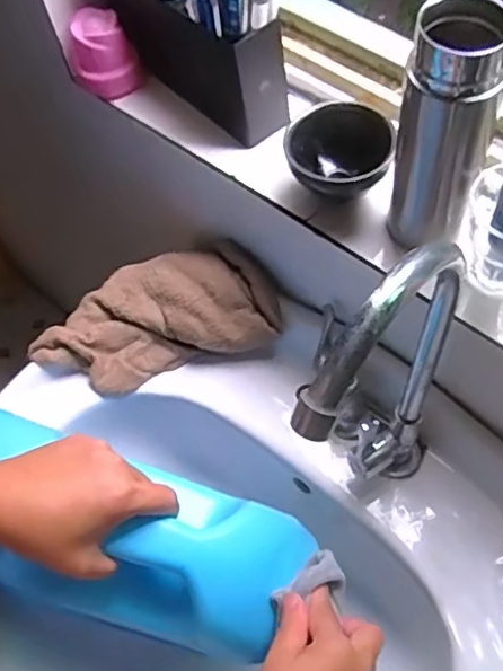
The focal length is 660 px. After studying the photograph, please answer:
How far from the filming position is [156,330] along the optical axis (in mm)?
666

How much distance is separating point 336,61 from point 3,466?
1.536 feet

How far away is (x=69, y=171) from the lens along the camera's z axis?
5.266ft

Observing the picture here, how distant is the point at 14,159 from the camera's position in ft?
5.103

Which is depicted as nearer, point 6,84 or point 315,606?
point 315,606

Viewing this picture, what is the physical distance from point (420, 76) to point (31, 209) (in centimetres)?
134.1

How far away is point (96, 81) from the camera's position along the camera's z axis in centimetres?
65.7

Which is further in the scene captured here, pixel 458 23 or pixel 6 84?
pixel 6 84

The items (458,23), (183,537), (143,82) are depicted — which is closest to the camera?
(458,23)

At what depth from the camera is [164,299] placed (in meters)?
0.657

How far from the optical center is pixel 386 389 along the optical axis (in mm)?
595

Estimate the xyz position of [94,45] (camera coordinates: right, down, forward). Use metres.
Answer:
(-0.136, -0.253, 0.637)

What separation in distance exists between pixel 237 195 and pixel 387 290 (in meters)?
1.361

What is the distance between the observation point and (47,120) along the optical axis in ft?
5.001

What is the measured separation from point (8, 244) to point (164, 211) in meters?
0.369

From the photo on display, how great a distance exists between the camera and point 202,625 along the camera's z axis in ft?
1.545

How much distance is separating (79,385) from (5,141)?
40.25 inches

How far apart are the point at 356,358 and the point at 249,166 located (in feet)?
1.080

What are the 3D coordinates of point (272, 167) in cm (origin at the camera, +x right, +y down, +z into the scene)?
(2.0, -14.5, 60.3)

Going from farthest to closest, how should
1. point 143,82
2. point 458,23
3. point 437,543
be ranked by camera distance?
point 143,82
point 437,543
point 458,23

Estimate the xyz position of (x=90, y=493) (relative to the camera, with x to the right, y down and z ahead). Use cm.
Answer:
(-10.2, 10.2, 42.7)

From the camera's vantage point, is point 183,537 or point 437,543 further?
point 437,543

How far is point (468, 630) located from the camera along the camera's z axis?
52.5 cm
